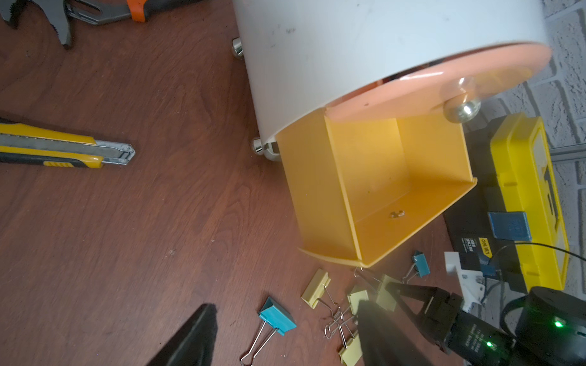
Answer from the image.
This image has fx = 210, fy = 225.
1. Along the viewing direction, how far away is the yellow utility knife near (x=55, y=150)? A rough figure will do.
About 7 inches
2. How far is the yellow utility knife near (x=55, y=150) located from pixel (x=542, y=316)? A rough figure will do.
About 21 inches
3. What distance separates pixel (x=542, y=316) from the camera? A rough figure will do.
About 10 inches
